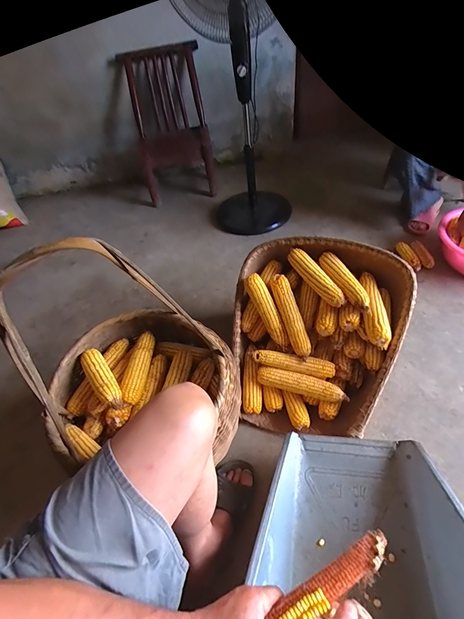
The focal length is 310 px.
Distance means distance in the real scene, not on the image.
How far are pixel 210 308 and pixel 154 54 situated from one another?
1.071 meters

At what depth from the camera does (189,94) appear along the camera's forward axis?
54.88 inches

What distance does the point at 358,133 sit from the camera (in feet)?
4.470

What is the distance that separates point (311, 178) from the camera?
148.5 cm

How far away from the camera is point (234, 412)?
24.52 inches

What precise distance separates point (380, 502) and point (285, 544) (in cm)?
21.9

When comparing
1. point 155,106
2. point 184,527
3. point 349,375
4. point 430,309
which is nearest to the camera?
point 184,527

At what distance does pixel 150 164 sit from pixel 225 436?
118.6cm

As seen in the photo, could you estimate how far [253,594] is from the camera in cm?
35.4

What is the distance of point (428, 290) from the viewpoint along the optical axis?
1095 millimetres

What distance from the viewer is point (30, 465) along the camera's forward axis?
0.958 metres

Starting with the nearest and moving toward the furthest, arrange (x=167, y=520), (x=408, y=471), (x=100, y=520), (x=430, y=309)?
(x=100, y=520)
(x=167, y=520)
(x=408, y=471)
(x=430, y=309)

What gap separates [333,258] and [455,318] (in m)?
0.508

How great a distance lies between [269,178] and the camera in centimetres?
169.8

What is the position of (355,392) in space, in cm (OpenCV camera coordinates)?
(32.4, 21.9, 81.5)

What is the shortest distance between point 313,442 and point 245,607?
433 millimetres

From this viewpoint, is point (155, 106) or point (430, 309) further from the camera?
point (155, 106)

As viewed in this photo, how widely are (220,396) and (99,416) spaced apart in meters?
0.315

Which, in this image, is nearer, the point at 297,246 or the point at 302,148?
the point at 297,246

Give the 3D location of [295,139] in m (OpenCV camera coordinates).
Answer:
(0.358, -0.962, 1.756)

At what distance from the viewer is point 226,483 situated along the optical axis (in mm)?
727

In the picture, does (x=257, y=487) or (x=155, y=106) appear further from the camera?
(x=155, y=106)

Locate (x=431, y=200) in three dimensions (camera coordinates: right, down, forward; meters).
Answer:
(0.810, -0.441, 1.259)
